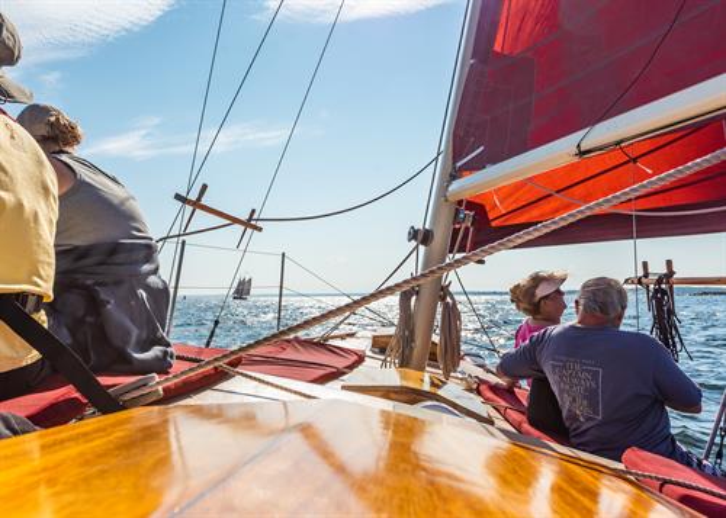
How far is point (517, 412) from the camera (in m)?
1.75
